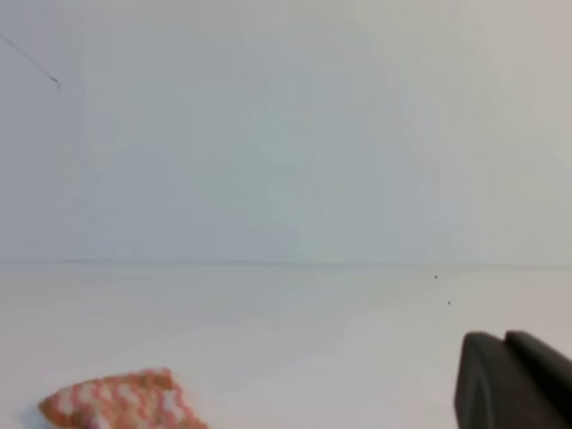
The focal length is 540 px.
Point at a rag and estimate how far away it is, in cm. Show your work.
Location: (121, 399)
Edge pixels: (44, 398), (185, 398)
Size in pixels = 185 - 44 = 141 px
Actual size ≈ 9.9 cm
Distance from the camera = focal length · actual size / size in pixels = 540 · 9.9 / 141 = 37.9 cm
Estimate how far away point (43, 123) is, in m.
0.584
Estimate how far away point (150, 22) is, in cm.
57.3
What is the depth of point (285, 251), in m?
0.661
